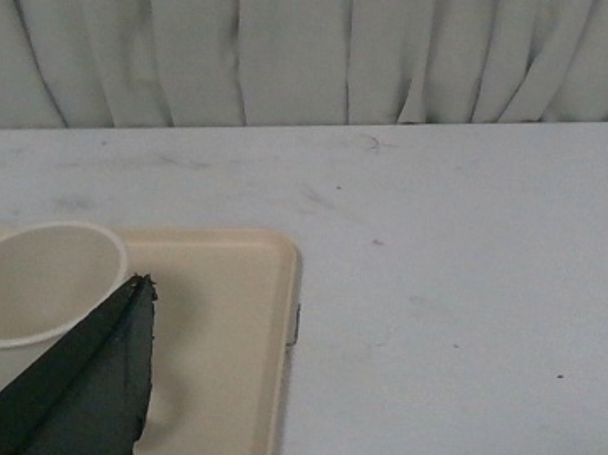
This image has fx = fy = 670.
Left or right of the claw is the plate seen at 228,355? I'm going with left.
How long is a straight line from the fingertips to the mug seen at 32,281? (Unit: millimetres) That's about 359 millimetres.
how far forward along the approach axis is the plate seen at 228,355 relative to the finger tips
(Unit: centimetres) Approx. 21.3 centimetres.
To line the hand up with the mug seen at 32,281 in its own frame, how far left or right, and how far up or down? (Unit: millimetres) Move the gripper 195 millimetres left and 206 millimetres down.
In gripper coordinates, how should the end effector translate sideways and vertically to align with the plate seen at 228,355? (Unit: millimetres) Shift 82 millimetres left and 260 millimetres down.
